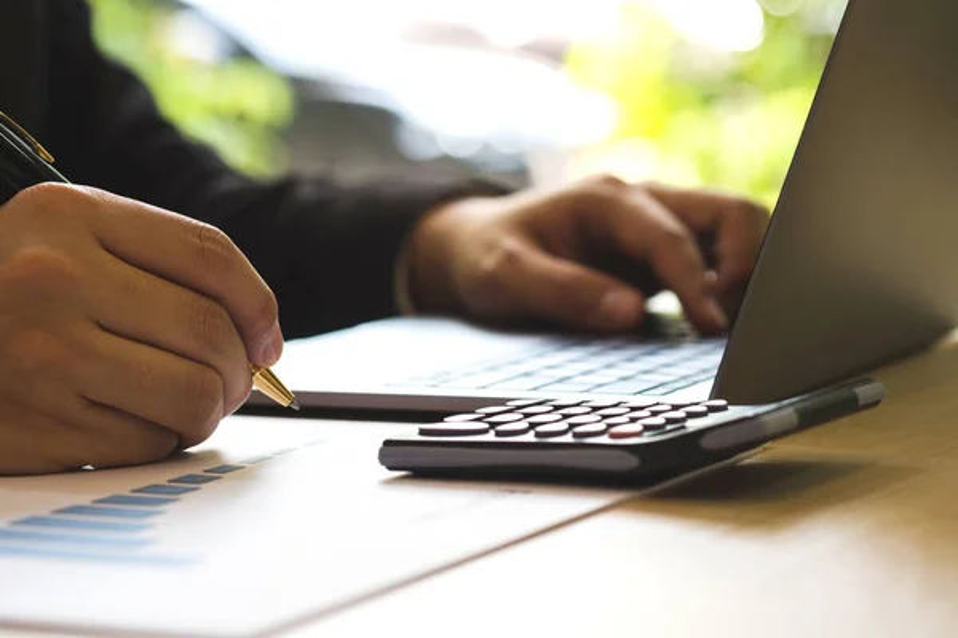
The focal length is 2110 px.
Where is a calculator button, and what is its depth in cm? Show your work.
Location: (454, 429)
Endpoints: (420, 431), (487, 428)
Apparent size = √((487 − 420)² + (431 − 428)²) = 67 px
Real size ≈ 1.7 cm
Depth = focal length × real size ÷ apparent size = 2110 × 1.7 ÷ 67 = 53.5 cm
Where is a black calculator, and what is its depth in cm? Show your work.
Location: (613, 433)
Endpoints: (379, 456), (882, 399)
Apparent size = √((882 − 379)² + (456 − 399)²) = 506 px
Real size ≈ 12.8 cm
Depth = focal length × real size ÷ apparent size = 2110 × 12.8 ÷ 506 = 53.4 cm
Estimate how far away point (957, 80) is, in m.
0.653
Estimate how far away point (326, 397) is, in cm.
64.9
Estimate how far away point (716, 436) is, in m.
0.520
